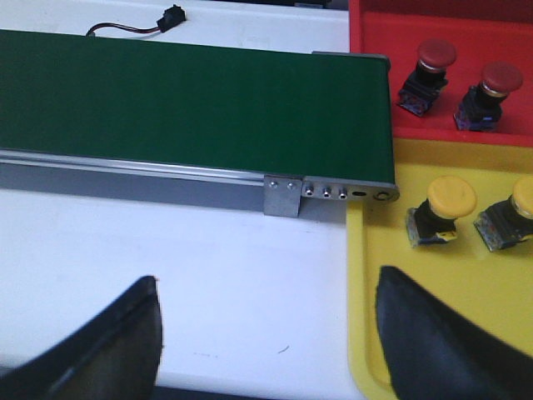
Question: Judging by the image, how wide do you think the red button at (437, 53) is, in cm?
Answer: roughly 3.7cm

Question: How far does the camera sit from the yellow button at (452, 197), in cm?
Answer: About 32.7cm from the camera.

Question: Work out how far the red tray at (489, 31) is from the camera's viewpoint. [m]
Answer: 0.539m from the camera.

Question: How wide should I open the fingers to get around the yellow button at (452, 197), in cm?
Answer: It's about 3.6cm across.

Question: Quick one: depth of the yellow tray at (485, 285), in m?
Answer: It's about 0.366m away.

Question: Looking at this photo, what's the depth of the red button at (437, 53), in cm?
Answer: I'd say 40.8cm.

